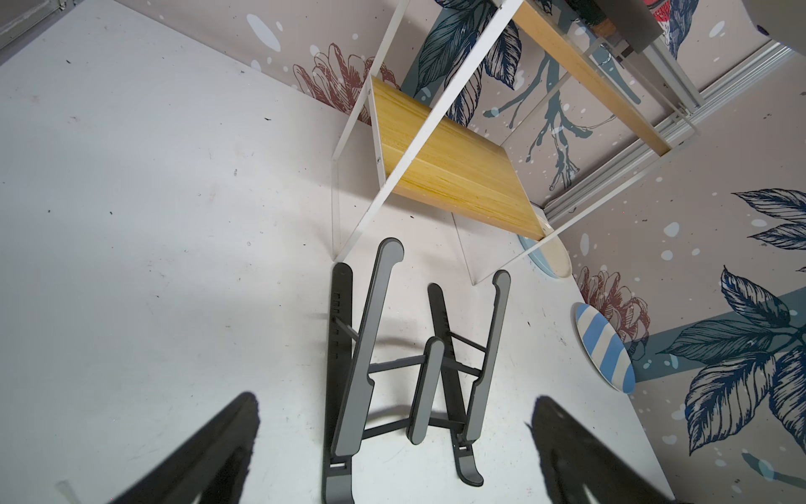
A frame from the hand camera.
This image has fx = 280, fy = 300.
How far to the side of the end effector does the black metal folding stand seen at 348,392 lie? Report lengths in millimeters. A rough figure will do. Positive means left.

+48

how far is the black metal folding stand seen at 348,392 in front of gripper along the direction its pointing
Report lengths in millimeters. A rough figure will do.

121

